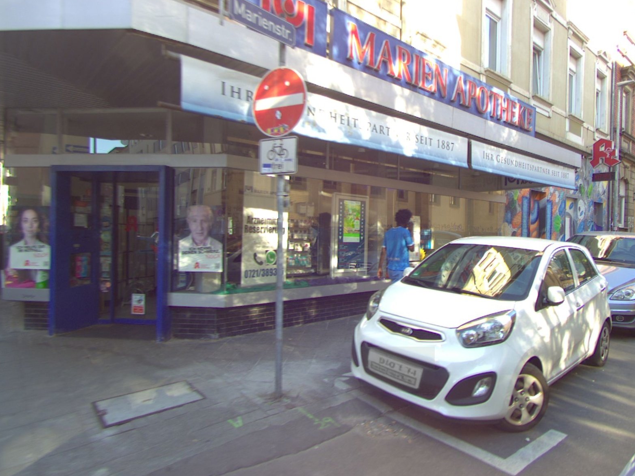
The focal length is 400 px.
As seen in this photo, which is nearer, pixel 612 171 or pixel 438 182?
pixel 438 182

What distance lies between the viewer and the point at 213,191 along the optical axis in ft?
18.6

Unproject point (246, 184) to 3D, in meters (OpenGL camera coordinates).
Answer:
(-1.01, 0.74, -5.87)

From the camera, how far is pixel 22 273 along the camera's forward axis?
6.47 meters

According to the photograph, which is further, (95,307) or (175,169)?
(95,307)

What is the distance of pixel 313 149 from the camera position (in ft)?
26.2

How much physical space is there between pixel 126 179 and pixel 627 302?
771 cm

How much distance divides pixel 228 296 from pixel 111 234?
3.25m

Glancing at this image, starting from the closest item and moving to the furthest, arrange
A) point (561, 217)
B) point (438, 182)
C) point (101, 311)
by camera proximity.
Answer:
point (101, 311) < point (438, 182) < point (561, 217)

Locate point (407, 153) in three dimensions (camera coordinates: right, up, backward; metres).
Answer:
(1.21, 1.09, -5.36)

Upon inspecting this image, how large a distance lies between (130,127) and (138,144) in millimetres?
1337

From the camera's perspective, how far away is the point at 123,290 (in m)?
8.38

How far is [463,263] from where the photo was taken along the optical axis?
507 cm

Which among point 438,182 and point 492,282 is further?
point 438,182

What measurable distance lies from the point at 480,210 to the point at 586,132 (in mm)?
6475

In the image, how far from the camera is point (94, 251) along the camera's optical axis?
7254 millimetres

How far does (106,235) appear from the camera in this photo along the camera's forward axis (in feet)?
21.1

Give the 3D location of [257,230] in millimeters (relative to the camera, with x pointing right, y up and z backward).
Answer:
(-874, 104, -5995)

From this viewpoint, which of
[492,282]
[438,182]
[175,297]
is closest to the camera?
[492,282]

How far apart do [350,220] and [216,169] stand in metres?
2.59

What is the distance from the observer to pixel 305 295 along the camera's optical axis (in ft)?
20.0

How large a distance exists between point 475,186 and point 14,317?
1008 cm

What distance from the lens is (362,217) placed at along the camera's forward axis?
7467 mm
